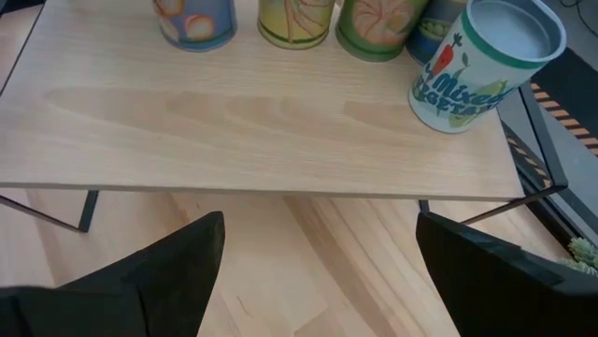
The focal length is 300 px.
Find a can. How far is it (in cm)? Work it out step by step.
Pixel: (481, 64)
Edge pixels: (453, 23), (509, 94)
Apparent span = √((509 - 453)² + (94 - 23)²) = 90 px
Physical span ≈ 6.0 cm
Distance = focal length × physical span / apparent span = 300 × 6.0 / 90 = 20.0 cm
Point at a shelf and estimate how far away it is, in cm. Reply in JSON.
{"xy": [263, 132], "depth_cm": 23.6}
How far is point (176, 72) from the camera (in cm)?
25.1
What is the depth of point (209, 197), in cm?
35.9
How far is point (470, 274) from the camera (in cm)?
8.0
